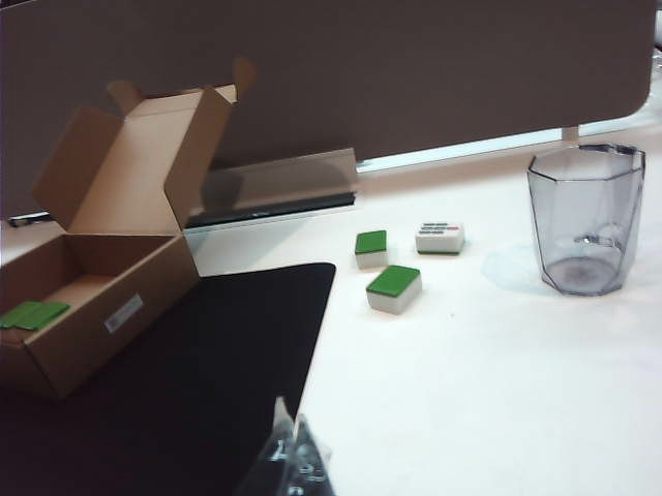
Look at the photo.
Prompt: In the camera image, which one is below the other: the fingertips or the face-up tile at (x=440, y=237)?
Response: The fingertips appear below the face-up tile at (x=440, y=237) in the camera image.

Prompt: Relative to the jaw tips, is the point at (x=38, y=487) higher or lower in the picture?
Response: The point at (x=38, y=487) is lower in the picture.

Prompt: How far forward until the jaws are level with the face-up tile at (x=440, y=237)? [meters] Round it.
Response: The face-up tile at (x=440, y=237): 0.35 m.

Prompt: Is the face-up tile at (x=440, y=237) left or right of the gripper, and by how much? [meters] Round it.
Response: I'd say 0.10 m right.

